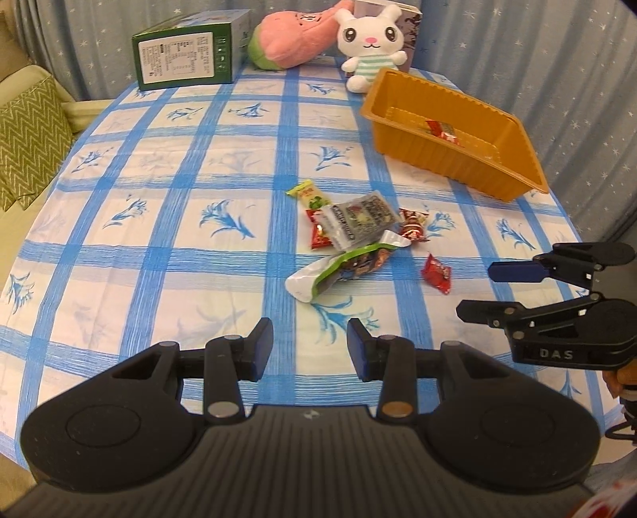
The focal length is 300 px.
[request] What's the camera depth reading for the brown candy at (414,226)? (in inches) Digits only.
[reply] 11.4
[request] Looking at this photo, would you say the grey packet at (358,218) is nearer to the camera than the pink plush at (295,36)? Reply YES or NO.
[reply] YES
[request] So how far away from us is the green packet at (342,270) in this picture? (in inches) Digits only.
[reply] 9.4
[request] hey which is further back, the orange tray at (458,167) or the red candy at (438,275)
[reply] orange tray
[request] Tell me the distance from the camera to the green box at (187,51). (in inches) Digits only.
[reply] 16.6
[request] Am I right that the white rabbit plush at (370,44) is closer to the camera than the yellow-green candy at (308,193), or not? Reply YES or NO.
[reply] NO
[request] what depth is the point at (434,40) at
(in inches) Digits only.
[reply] 24.8
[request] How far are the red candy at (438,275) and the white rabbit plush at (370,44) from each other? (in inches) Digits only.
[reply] 16.7
